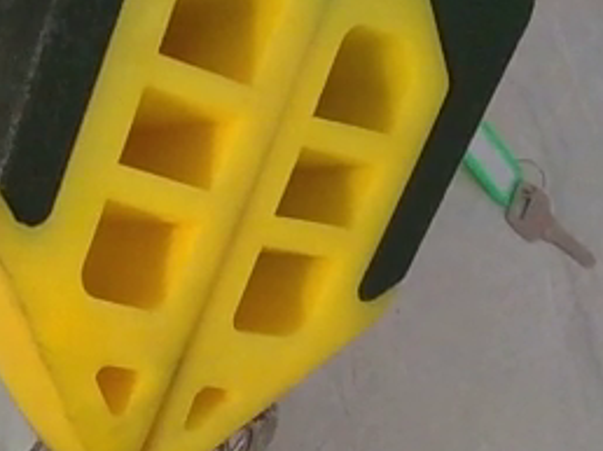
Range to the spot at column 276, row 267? Depth: 10.3 centimeters.
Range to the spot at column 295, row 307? Depth: 10.3 centimeters.
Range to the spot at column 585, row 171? Depth: 46.0 centimeters.
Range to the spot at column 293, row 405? Depth: 31.4 centimeters.
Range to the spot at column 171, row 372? Depth: 9.5 centimeters.
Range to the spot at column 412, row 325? Depth: 35.9 centimeters.
